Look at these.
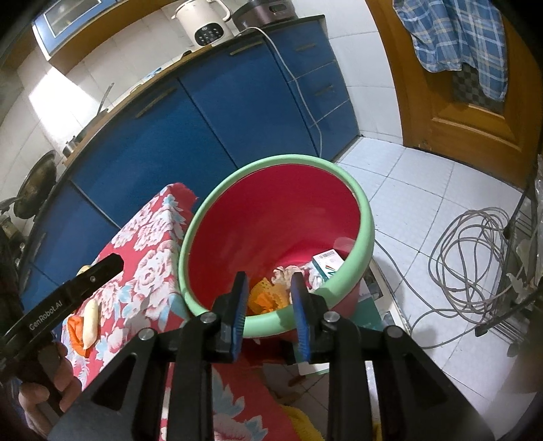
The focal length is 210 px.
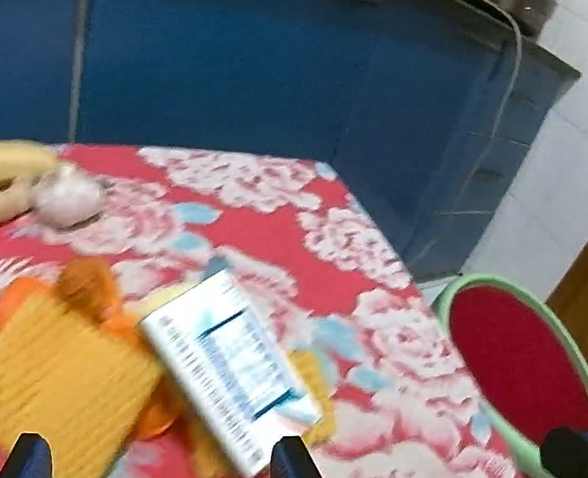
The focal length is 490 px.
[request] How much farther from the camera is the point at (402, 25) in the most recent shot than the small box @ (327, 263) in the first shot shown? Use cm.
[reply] 39.4 centimeters
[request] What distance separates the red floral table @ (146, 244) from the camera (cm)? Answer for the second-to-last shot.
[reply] around 31.0 centimeters
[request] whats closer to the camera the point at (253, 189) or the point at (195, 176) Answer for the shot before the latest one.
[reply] the point at (253, 189)
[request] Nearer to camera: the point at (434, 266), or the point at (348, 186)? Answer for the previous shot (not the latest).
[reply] the point at (348, 186)
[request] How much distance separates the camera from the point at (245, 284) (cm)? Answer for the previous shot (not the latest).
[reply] around 10.8 centimeters
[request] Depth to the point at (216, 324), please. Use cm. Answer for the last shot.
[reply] around 22.4 centimeters
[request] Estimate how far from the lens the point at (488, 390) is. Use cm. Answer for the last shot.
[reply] around 57.3 centimeters
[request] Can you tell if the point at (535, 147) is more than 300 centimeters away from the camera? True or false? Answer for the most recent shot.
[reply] false
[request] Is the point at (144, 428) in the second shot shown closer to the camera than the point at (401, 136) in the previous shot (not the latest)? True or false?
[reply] true
